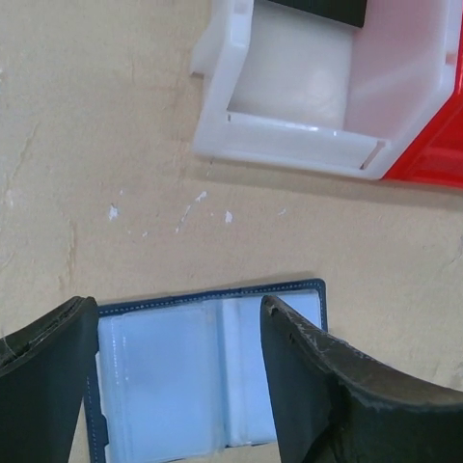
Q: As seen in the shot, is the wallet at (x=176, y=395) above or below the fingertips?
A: below
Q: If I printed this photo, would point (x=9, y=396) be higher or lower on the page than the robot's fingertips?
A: lower
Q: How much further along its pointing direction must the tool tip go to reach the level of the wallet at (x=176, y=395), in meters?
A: 0.017
